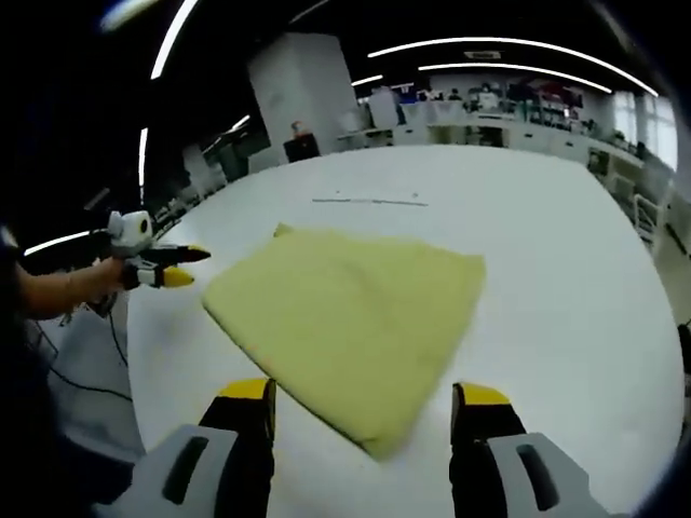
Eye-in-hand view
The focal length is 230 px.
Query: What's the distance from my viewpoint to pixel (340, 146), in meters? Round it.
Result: 2.72
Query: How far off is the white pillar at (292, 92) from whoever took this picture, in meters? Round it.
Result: 2.11
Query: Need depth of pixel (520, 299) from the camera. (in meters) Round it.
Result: 0.18
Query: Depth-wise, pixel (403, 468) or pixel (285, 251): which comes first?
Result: pixel (403, 468)
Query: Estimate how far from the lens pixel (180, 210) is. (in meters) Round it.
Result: 4.02
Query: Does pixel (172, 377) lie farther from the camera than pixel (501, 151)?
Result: nope
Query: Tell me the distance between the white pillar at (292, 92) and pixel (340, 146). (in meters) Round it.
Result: 1.04
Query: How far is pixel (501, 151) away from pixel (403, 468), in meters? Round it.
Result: 0.90
